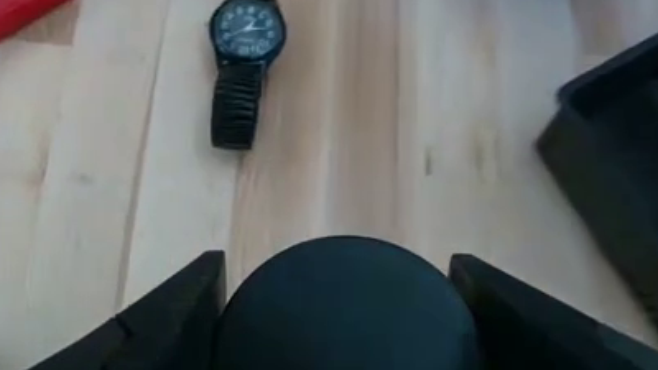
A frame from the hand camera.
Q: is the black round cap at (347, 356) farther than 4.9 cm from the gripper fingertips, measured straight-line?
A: No.
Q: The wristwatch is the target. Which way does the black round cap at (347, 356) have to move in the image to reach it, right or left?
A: Left.
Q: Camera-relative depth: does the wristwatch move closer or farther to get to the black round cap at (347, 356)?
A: Closer.
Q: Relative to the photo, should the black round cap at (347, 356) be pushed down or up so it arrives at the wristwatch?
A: Up.
